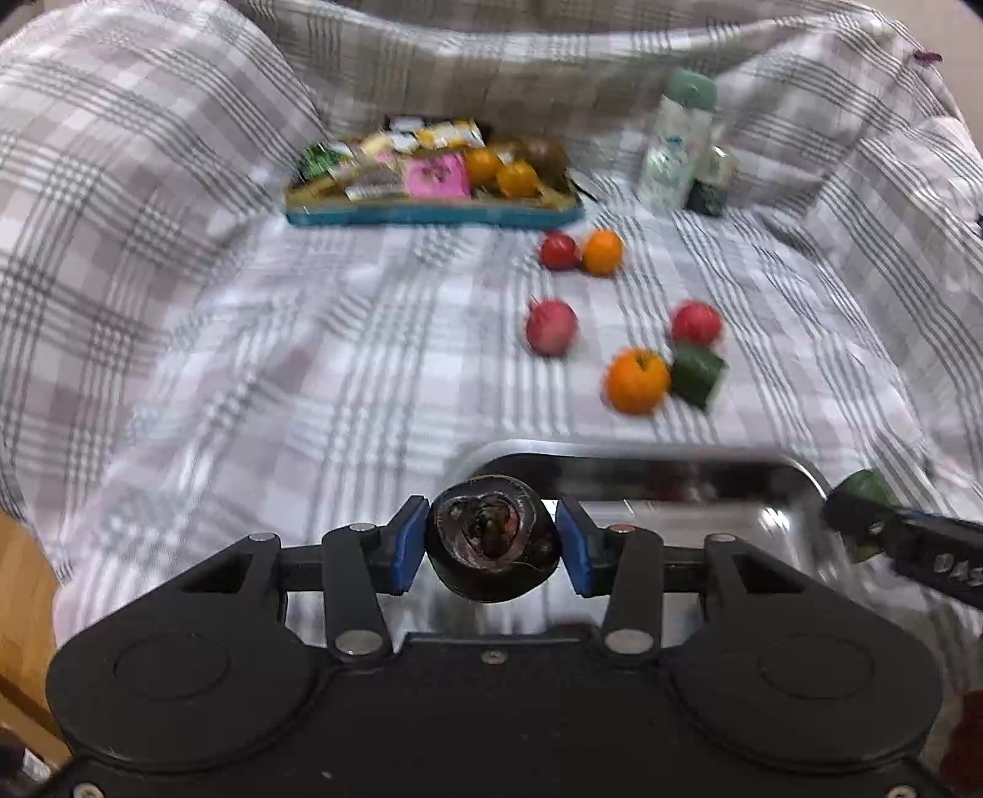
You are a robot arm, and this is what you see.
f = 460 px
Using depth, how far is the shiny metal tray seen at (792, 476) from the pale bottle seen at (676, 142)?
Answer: I get 41 centimetres.
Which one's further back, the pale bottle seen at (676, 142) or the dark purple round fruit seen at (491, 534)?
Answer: I think the pale bottle.
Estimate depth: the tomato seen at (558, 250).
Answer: The depth is 37 centimetres.
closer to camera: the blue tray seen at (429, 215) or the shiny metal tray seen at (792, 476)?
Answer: Should be the shiny metal tray.
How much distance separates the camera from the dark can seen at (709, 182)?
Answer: Somewhere near 49 centimetres.
